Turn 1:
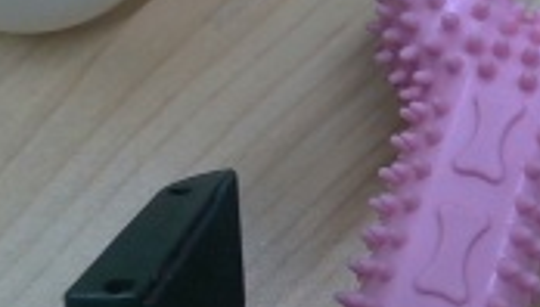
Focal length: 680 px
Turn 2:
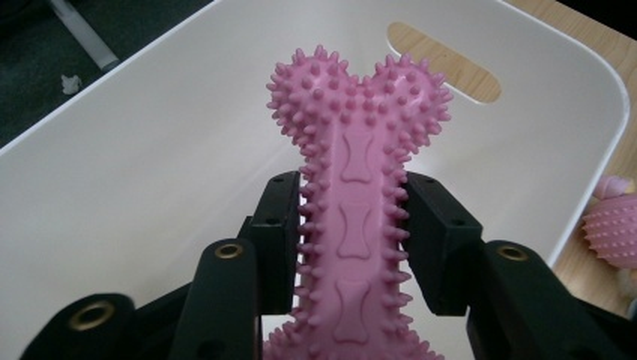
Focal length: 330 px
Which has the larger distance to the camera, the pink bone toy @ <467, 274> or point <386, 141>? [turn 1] point <386, 141>
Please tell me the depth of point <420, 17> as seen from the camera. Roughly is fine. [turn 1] around 5 inches
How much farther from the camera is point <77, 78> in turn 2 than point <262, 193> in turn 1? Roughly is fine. 39 inches
